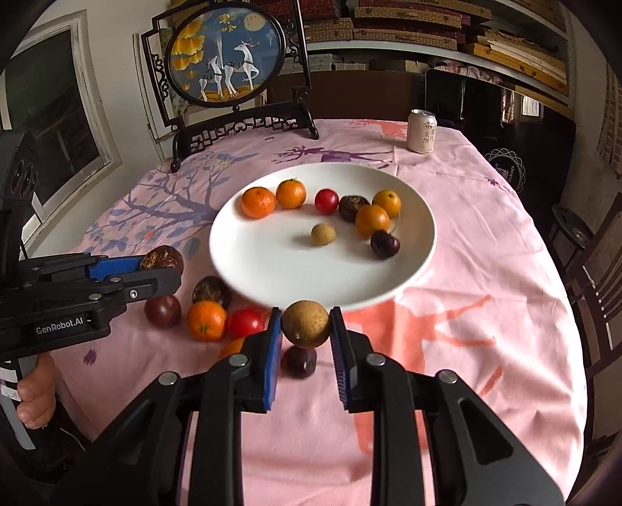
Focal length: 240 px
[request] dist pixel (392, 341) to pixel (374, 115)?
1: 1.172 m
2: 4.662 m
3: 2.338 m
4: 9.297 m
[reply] 1
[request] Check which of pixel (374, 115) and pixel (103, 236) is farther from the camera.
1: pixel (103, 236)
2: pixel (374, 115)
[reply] 2
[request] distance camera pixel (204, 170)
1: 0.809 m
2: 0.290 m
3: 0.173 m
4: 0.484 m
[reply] 4
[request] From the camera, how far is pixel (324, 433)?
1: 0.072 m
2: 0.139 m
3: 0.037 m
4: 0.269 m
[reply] 2
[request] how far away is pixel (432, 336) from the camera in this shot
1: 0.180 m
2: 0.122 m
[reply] 1
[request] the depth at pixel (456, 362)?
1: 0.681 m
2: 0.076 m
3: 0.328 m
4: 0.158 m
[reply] 4
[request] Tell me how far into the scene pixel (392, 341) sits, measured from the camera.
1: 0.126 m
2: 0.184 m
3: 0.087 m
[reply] 2
